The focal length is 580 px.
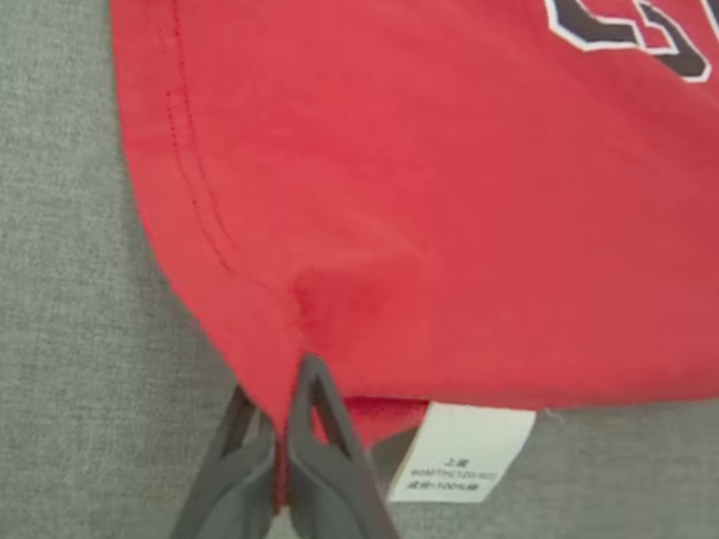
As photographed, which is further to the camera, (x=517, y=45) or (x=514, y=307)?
(x=517, y=45)

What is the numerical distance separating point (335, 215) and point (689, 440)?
12.0 centimetres

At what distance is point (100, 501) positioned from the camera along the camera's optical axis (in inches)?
4.24

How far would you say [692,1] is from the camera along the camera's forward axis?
268 mm

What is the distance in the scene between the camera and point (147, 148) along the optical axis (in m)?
0.14

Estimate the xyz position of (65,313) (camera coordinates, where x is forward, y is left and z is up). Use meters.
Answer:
(0.116, 0.063, -0.009)

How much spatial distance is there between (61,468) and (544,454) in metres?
0.12

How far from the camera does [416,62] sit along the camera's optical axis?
18.1 cm

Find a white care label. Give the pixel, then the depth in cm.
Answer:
(461, 454), 13.2 cm

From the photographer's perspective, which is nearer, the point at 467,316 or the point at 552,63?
the point at 467,316

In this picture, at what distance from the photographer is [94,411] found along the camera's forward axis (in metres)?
0.11

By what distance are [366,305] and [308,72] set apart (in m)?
0.07

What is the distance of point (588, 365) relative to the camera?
156 mm

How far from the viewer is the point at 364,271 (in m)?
0.14

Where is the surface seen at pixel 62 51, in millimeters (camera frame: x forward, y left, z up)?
(138, 74, 55)

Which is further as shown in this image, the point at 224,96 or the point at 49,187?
the point at 224,96

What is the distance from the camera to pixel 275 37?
0.545 feet

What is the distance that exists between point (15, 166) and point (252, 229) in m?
0.06
